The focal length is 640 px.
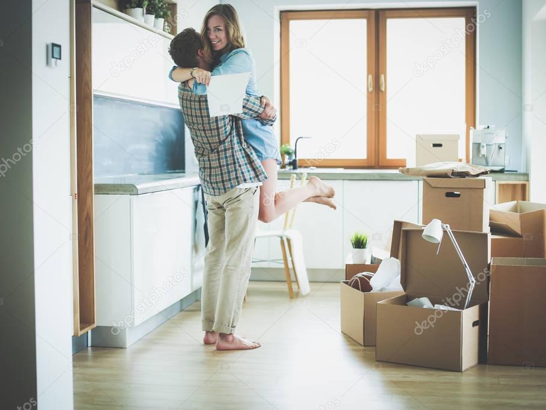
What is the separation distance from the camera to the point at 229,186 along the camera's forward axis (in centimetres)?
301

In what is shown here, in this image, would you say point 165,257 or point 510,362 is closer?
point 510,362

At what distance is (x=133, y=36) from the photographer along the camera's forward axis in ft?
11.7

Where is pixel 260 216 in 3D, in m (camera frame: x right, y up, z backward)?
(-0.06, -0.06, -3.38)

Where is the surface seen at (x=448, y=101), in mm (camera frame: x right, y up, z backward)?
(1432, 841, -5271)

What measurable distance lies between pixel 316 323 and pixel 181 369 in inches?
40.0

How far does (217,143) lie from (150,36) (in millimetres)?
1165

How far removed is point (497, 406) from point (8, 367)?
1692mm

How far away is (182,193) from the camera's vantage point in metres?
3.72

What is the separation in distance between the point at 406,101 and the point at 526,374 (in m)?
2.98

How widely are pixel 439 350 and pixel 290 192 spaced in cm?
113

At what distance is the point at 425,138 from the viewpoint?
4.21 metres

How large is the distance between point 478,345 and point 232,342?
1.15 meters

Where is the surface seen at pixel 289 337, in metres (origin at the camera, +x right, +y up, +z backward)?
(0.09, -0.68, -3.33)

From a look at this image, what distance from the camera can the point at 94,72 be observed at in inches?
121

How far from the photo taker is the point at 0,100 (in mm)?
1886

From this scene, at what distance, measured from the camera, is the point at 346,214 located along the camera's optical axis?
4.74m

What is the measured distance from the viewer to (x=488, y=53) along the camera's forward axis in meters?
5.01

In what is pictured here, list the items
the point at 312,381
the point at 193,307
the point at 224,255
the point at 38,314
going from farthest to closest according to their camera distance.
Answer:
the point at 193,307 > the point at 224,255 > the point at 312,381 > the point at 38,314

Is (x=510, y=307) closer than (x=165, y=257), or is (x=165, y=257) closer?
(x=510, y=307)

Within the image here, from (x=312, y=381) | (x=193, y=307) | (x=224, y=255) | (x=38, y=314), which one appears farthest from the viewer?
(x=193, y=307)

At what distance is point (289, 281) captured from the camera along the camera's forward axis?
14.0 feet
